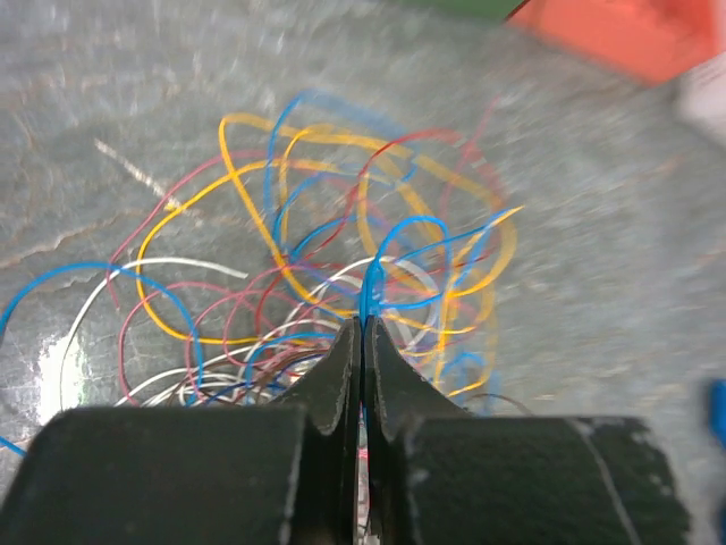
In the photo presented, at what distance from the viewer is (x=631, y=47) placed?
0.38 meters

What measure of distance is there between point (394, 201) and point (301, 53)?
0.11 meters

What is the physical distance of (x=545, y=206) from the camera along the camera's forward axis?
0.36 m

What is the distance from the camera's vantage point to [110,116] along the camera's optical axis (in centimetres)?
23.8

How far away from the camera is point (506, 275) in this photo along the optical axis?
0.34 meters

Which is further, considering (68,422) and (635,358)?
(635,358)

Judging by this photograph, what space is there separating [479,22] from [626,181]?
19.7cm

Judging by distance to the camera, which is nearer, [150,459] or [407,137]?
[150,459]

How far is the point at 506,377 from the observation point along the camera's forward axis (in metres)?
0.33

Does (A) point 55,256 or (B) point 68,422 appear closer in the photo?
(B) point 68,422

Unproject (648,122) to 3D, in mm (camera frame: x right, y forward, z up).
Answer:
(275, 433, 150)

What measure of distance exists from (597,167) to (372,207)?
9.03 inches

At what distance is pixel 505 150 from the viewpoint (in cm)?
35.2

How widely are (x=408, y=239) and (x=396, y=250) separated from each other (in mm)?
13

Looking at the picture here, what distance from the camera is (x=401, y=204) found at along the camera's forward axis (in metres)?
0.31

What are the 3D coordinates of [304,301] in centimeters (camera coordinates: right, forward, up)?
(-3.9, 26.7, -1.6)

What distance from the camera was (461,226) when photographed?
1.066ft

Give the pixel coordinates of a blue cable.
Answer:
[393, 232]
